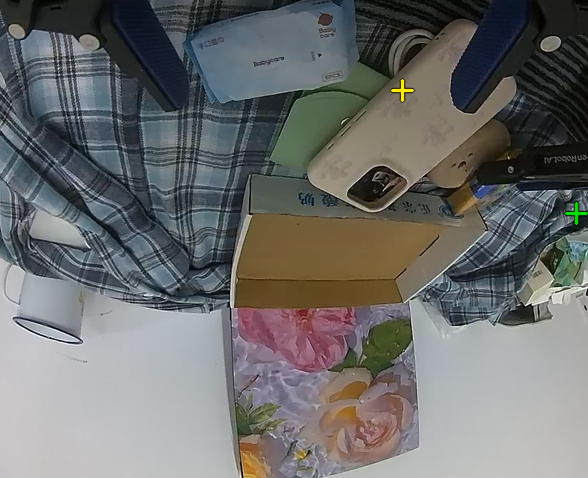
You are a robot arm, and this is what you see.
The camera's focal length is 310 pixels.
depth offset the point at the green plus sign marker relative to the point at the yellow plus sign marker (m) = 0.164
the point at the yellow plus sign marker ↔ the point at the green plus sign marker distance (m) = 0.392
